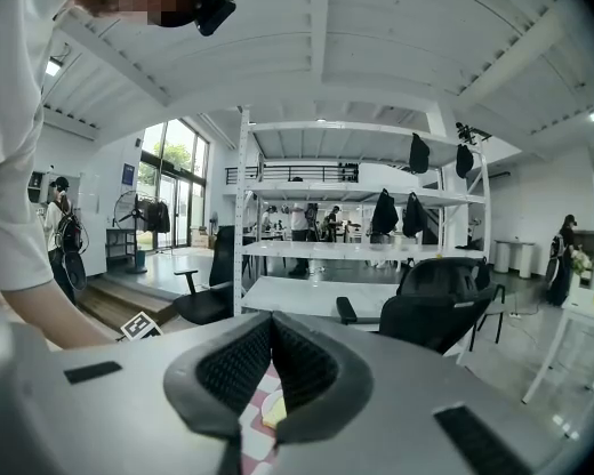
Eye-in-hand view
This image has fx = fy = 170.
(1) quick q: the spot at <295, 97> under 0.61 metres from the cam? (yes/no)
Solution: No
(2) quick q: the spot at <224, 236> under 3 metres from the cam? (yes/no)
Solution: Yes
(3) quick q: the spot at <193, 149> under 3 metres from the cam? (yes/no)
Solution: No
